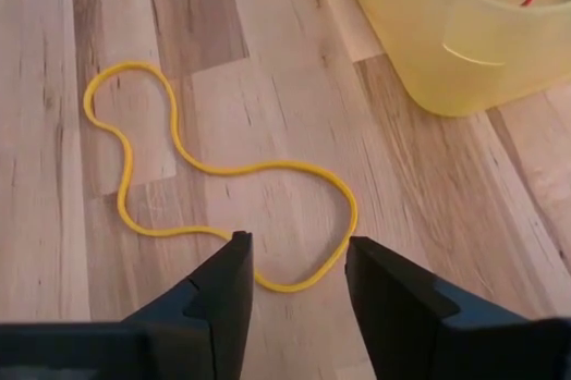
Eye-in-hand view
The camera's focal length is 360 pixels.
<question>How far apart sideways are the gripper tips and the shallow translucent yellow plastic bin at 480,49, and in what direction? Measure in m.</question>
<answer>Right by 0.048 m.</answer>
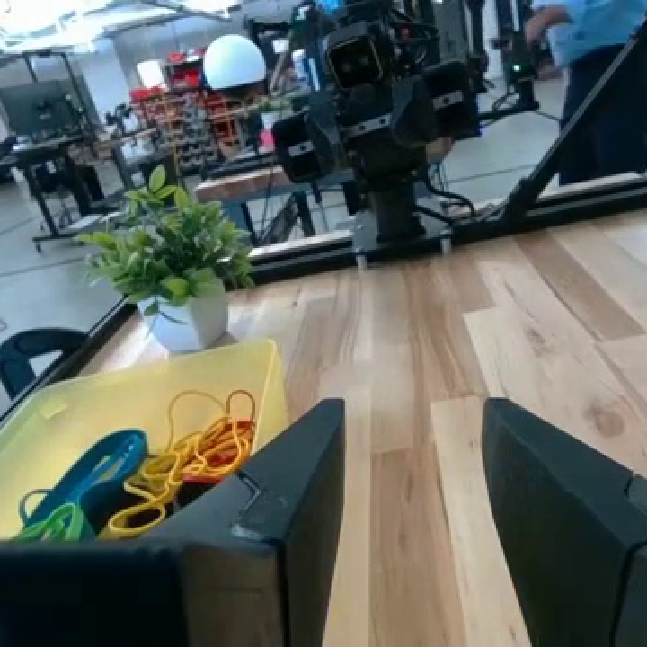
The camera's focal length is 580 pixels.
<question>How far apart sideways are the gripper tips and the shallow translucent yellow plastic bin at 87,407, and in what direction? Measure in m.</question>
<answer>Left by 0.227 m.</answer>
